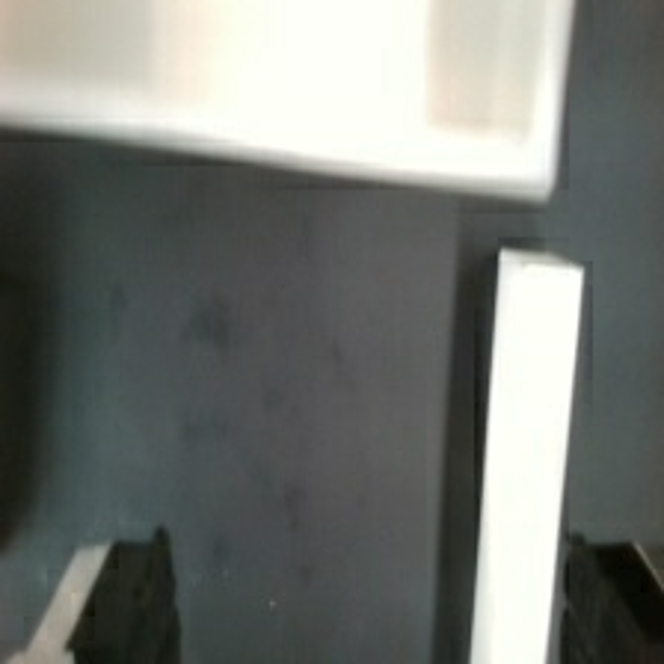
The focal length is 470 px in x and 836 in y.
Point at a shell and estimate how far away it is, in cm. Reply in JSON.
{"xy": [529, 446], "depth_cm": 18.2}
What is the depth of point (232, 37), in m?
0.193
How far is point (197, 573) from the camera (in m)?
0.221
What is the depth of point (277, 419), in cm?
21.2
